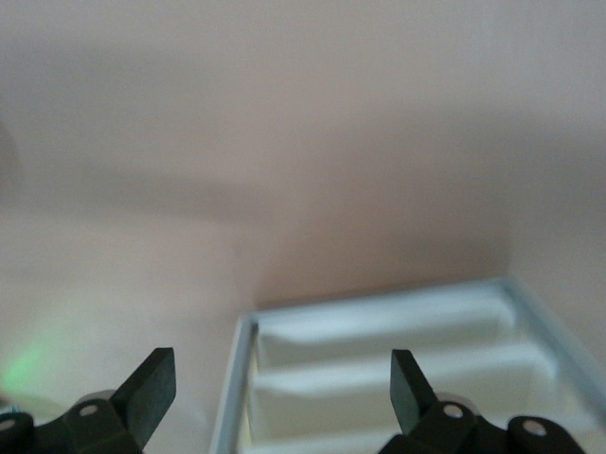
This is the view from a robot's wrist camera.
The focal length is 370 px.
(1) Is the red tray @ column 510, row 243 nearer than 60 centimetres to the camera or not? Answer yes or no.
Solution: I can't spot any red tray.
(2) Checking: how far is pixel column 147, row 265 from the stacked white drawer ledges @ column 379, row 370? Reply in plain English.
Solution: About 24.7 centimetres, straight-line.
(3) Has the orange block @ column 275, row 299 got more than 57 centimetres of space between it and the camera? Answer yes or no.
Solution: No orange block in view, so I can't say.
